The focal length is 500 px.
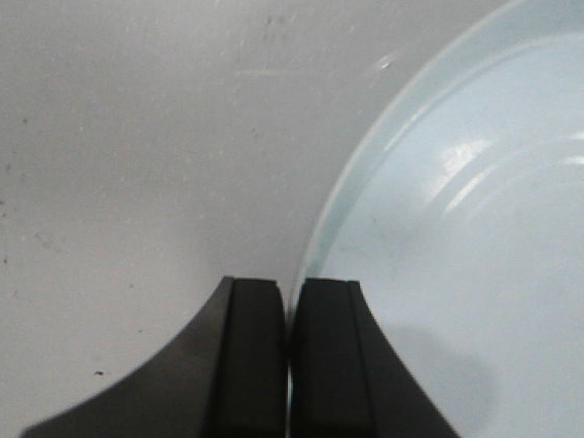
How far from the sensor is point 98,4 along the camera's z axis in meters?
0.160

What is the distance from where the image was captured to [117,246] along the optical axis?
0.180 m

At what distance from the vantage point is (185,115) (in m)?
0.169

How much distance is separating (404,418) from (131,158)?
13.2cm

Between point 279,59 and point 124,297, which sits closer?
point 279,59

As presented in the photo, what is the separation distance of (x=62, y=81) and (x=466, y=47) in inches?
5.07

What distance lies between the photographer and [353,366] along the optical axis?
3.36 inches

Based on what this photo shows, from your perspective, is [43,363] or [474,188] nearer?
[474,188]

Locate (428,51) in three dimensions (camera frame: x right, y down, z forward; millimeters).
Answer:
(44, -54, 162)

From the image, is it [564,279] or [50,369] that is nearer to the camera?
[564,279]

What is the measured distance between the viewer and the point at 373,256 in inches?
6.13

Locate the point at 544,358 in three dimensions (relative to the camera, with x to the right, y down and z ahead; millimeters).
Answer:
(83, 46, 169)

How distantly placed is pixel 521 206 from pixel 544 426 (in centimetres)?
7.6

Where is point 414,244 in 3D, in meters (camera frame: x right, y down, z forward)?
(0.038, 0.008, 0.157)

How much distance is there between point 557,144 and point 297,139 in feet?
0.266

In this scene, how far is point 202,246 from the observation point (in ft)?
0.591

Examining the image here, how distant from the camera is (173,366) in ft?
0.262

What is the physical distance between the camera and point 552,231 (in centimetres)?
16.1

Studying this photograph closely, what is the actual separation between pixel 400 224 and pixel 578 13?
0.080 m

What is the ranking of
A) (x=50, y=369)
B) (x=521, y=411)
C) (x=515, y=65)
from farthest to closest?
(x=50, y=369) → (x=521, y=411) → (x=515, y=65)

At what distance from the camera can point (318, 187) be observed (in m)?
0.174

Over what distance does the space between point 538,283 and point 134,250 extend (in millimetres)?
137

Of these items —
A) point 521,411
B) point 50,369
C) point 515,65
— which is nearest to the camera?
point 515,65
